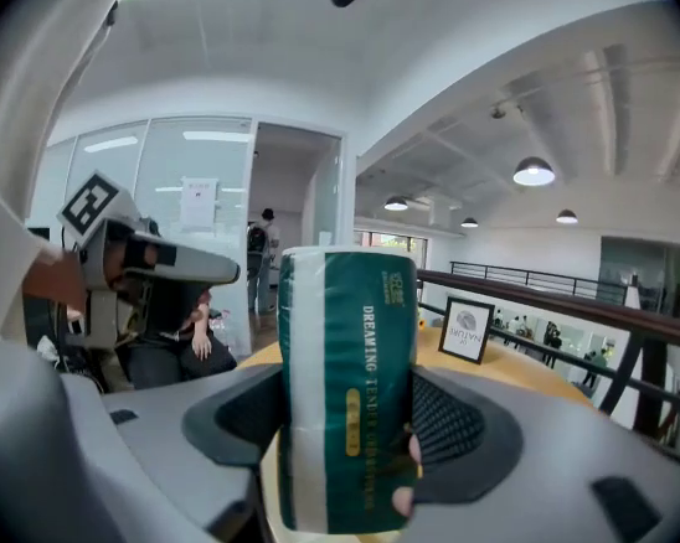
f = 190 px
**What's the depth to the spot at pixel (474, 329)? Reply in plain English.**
Relative to the camera, the spot at pixel (474, 329) sits at a depth of 0.48 m.

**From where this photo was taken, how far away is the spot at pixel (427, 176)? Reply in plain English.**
From where the picture was taken, the spot at pixel (427, 176) is about 3.54 m away.

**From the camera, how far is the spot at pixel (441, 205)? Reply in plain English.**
Measured from the camera, the spot at pixel (441, 205) is 4.01 m away.

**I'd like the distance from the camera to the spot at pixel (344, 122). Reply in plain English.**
In camera coordinates, the spot at pixel (344, 122) has a depth of 1.54 m.

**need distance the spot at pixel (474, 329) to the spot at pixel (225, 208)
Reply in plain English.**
The straight-line distance between the spot at pixel (474, 329) and the spot at pixel (225, 208) is 1.81 m.

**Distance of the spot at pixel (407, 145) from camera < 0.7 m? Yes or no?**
No.

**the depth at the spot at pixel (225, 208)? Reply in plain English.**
Measured from the camera, the spot at pixel (225, 208) is 1.40 m away.

